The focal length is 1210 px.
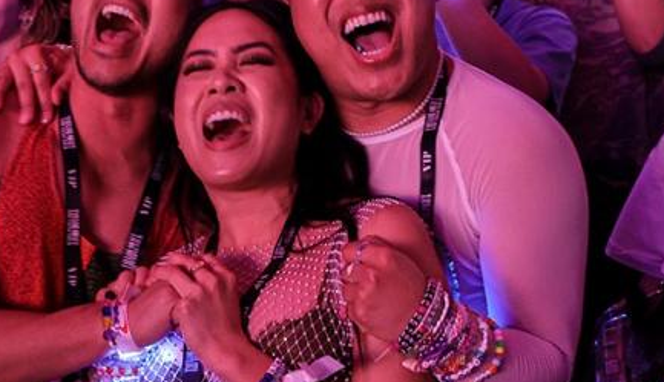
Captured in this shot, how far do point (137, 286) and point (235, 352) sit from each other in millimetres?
203

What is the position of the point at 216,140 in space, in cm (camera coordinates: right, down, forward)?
(-16, -7, 170)

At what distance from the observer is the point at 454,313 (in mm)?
1492

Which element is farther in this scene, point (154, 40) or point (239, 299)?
point (154, 40)

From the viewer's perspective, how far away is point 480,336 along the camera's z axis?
1.52 meters

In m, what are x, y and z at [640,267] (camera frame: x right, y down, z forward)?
(0.60, 0.15, 2.37)

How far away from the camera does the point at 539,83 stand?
257 cm

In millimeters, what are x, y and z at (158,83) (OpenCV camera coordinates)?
(-294, -182, 2038)

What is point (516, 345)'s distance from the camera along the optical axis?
5.32 ft

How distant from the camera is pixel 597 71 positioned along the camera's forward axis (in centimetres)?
338

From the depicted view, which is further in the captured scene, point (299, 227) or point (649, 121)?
point (649, 121)

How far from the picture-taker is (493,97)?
72.1 inches

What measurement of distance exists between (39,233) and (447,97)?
2.22 ft

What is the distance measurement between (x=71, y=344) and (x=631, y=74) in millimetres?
2117

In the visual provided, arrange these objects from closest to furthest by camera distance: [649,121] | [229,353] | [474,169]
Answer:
[229,353]
[474,169]
[649,121]

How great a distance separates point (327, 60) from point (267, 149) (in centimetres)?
21

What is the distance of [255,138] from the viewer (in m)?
1.69

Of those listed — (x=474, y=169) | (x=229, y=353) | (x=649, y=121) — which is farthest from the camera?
(x=649, y=121)

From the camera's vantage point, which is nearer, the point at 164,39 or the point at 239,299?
the point at 239,299

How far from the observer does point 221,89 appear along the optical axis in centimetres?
170

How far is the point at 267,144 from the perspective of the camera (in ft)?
5.57

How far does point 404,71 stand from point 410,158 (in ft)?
0.44
